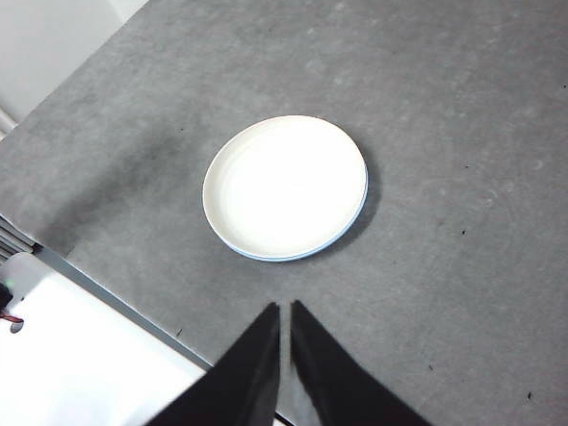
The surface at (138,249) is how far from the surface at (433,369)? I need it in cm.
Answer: About 37.8 centimeters
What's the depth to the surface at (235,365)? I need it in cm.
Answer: About 8.7 centimeters
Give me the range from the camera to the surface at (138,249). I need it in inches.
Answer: About 22.2 inches
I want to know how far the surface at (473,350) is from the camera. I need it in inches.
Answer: About 15.8 inches
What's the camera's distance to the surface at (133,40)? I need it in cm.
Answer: About 83.2 centimeters
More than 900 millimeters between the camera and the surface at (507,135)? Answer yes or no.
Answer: No
